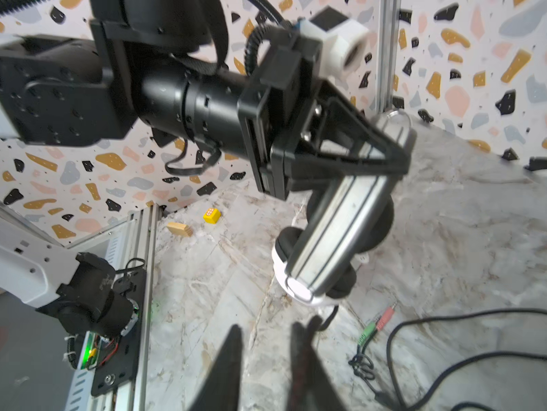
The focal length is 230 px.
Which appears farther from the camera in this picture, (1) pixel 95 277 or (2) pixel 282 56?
(1) pixel 95 277

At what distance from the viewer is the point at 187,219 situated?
57.0 centimetres

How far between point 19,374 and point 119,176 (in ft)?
1.318

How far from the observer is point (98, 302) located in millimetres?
333

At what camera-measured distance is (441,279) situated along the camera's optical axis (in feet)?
1.104

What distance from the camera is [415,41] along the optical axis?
0.542 m

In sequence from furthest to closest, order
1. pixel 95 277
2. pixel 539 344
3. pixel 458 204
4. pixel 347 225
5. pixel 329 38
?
1. pixel 458 204
2. pixel 95 277
3. pixel 539 344
4. pixel 329 38
5. pixel 347 225

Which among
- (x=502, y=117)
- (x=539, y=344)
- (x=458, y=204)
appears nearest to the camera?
(x=539, y=344)

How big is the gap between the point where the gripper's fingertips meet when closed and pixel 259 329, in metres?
0.290

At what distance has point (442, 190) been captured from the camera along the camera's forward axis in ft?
1.432

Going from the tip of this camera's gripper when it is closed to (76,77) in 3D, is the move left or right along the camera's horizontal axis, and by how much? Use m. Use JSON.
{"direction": "left", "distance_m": 0.120}

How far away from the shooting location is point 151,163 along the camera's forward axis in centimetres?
59.1

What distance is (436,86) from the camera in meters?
0.541

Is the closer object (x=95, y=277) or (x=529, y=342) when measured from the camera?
(x=529, y=342)

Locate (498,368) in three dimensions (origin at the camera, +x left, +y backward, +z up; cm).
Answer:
(-24.9, -26.5, -16.8)

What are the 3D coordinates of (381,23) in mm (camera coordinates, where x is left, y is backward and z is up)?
(-264, -569, 416)

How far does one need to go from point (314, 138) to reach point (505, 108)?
50.1cm

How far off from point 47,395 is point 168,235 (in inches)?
12.21

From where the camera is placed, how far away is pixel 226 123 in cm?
15.6

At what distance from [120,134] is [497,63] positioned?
598 mm

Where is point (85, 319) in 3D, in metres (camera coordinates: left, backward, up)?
(0.267, -0.319, -0.151)

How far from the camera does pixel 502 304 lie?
11.86 inches

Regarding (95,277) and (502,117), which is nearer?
(95,277)

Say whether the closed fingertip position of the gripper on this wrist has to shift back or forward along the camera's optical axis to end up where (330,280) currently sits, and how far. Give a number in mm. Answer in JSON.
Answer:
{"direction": "forward", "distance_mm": 74}

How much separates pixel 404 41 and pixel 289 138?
0.620 m

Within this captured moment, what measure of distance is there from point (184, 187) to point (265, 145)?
57.0 cm

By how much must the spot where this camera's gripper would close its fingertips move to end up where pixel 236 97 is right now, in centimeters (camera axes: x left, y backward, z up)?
(2.2, -6.0, 11.8)
